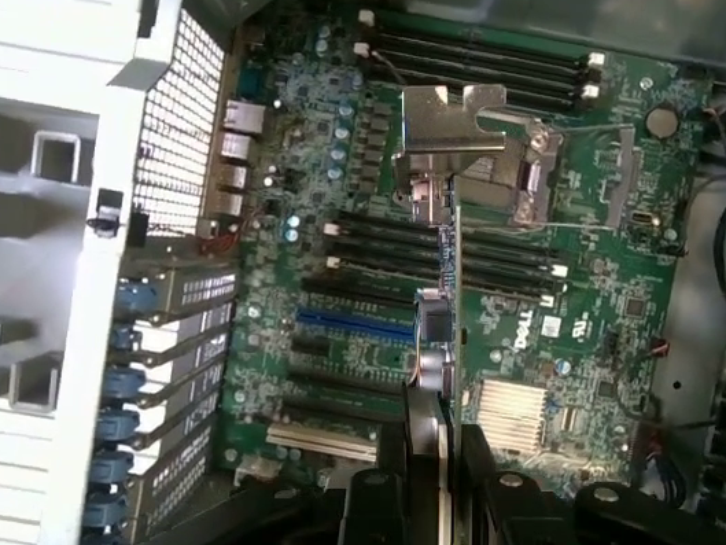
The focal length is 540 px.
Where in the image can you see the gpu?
(432,338)

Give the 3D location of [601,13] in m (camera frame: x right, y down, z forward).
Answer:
(0.137, -0.149, 0.302)

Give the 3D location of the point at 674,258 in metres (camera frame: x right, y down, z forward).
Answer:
(0.206, -0.009, 0.344)

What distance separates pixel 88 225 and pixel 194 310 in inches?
3.44

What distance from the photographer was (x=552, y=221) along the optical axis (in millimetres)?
348

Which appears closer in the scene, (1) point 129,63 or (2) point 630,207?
(1) point 129,63

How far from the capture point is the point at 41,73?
39.1cm

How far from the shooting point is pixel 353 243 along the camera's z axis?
0.352m

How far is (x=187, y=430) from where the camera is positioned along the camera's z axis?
318 millimetres

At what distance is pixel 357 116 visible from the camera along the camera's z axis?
354mm

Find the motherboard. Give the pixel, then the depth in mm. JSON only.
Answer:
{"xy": [585, 295], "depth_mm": 349}

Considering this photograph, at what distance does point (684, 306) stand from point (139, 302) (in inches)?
13.23

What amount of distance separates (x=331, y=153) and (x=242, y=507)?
0.279m

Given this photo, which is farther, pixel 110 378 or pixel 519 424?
pixel 519 424

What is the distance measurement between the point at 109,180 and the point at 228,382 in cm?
19.3

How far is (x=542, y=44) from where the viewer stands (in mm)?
342

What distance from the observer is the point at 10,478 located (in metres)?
0.403

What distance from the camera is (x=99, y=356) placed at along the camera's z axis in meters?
0.217

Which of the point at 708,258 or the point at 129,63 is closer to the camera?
the point at 129,63
